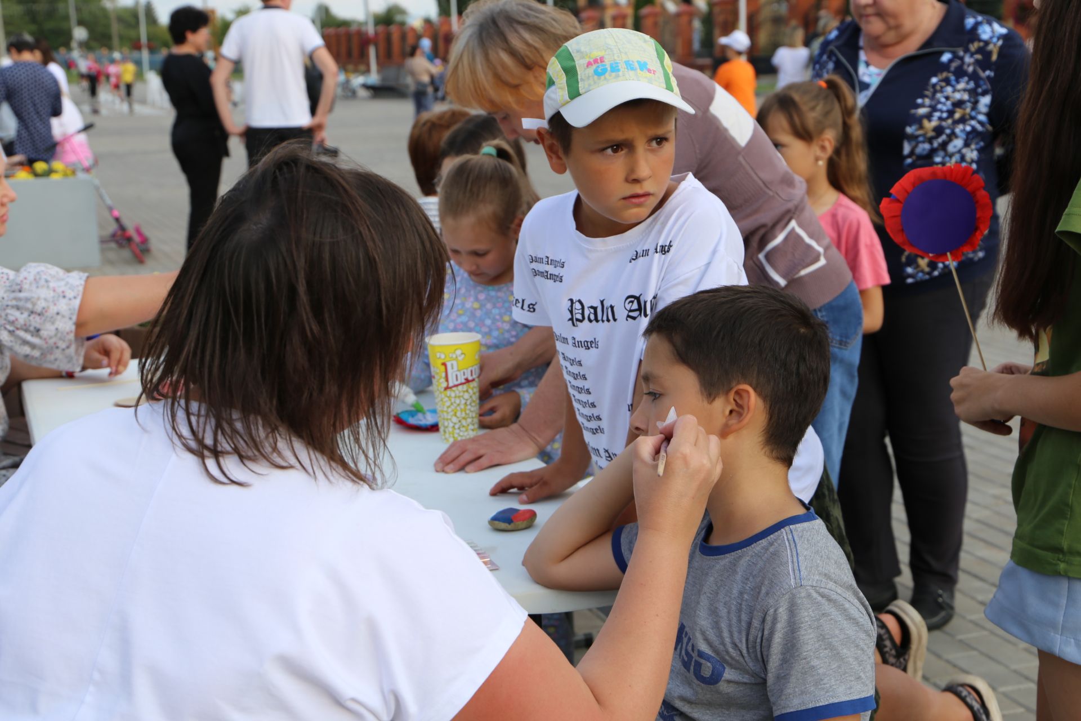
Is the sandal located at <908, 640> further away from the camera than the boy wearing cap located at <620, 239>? Yep
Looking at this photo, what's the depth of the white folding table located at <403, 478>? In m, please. 2.47 m
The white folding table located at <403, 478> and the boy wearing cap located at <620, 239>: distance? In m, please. 0.54 m
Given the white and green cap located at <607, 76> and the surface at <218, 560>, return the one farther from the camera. The white and green cap located at <607, 76>
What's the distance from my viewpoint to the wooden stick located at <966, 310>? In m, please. 2.32 m
